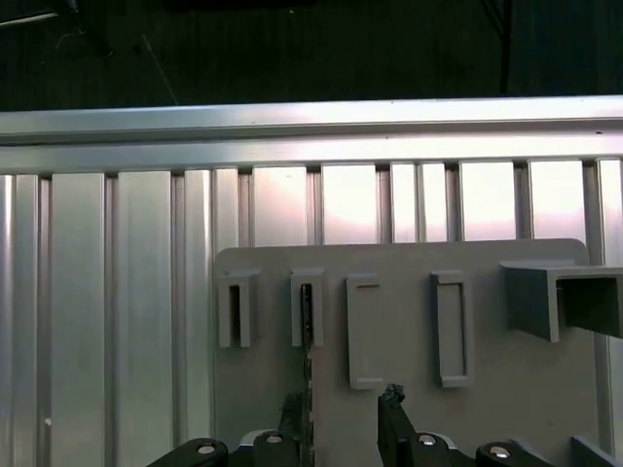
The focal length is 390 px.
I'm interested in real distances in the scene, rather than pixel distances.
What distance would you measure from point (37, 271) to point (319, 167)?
174 mm

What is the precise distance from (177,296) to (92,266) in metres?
0.05

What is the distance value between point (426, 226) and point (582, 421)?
0.14 metres

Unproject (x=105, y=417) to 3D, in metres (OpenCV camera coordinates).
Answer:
(-0.117, 0.102, 0.218)

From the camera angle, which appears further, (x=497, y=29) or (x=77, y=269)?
(x=497, y=29)

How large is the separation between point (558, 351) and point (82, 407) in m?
0.27

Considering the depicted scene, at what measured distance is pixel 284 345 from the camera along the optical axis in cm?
21.3

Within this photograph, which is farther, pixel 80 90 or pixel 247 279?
pixel 80 90

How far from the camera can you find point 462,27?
1.05 metres

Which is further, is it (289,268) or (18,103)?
(18,103)

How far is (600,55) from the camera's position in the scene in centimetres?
104.7

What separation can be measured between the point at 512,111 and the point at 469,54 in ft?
3.23

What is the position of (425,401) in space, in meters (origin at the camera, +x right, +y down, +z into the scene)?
(0.064, 0.090, 0.211)

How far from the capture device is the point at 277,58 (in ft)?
3.46

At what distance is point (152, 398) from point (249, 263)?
0.10 m

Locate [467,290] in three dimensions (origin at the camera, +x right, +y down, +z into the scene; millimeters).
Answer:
(83, 27, 202)

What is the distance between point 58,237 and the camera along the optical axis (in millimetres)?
221

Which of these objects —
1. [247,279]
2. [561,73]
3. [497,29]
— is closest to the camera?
[247,279]

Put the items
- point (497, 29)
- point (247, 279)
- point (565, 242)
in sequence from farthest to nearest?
point (497, 29) > point (565, 242) > point (247, 279)

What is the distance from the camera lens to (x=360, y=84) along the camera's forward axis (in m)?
1.05

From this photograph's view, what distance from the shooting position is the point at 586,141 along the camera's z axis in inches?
8.73

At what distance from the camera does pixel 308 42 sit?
41.53 inches

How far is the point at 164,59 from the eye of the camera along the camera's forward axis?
1.06 metres
